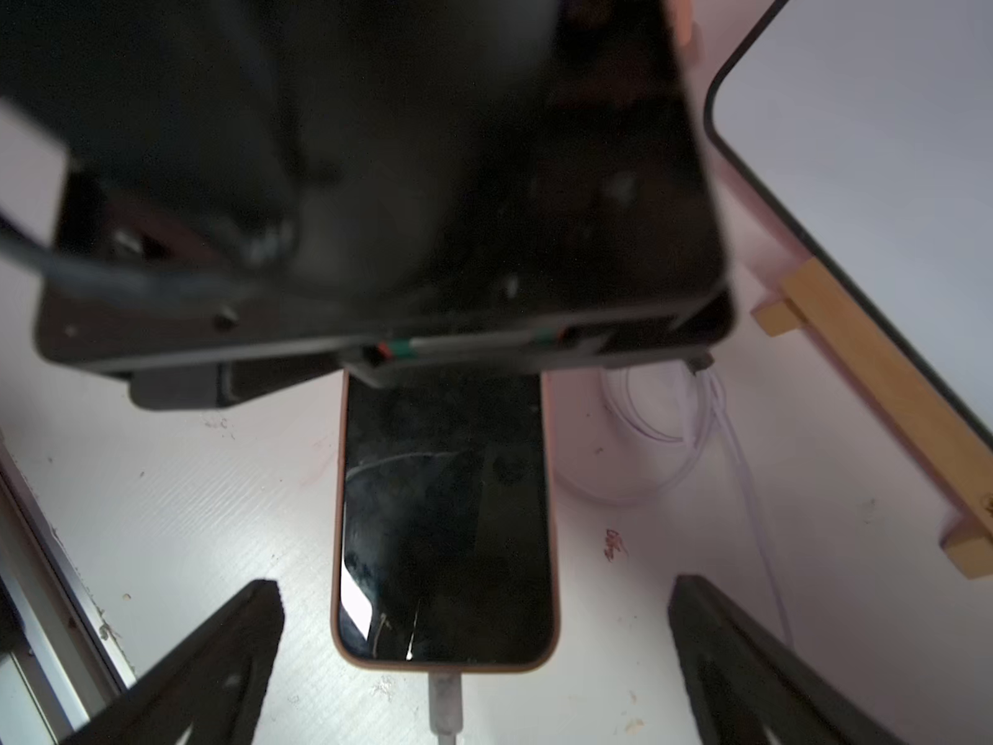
- the phone at <442, 516> side relative to gripper (left/right): left
- measured depth of the phone at <442, 516>: 5.5 inches
